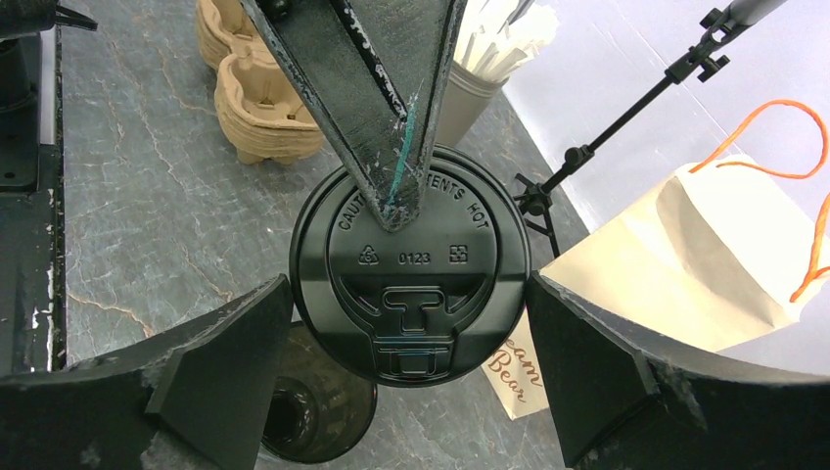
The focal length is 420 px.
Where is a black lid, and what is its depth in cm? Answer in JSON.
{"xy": [410, 294], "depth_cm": 14.2}
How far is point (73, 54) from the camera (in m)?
0.424
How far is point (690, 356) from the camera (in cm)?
7.7
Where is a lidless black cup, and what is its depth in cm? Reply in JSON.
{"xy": [324, 400], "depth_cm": 33.9}
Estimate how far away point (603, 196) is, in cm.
73.6
